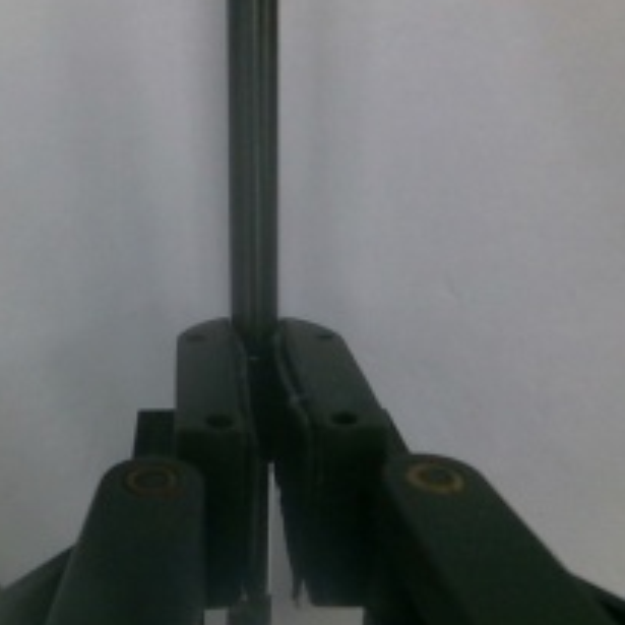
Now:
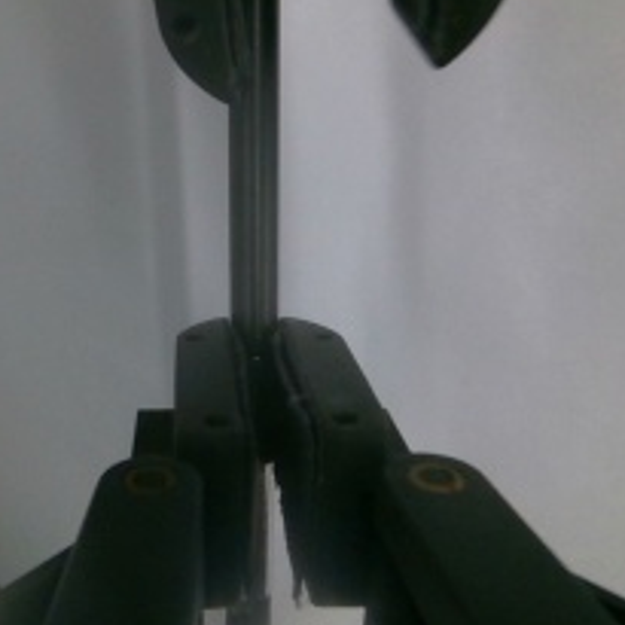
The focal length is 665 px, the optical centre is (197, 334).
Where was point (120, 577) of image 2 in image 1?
on the gripper
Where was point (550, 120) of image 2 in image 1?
out of view
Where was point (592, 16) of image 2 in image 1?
out of view
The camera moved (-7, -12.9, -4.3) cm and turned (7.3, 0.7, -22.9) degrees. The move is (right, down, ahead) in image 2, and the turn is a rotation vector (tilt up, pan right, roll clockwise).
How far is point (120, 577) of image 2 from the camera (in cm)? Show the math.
Same point in image 1: it moves with the camera, so can't triangulate
Depth by eye ~ 5.6 cm
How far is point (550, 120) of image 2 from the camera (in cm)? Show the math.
Same point in image 1: out of view, so can't triangulate
Depth by eye ~ 16.4 cm
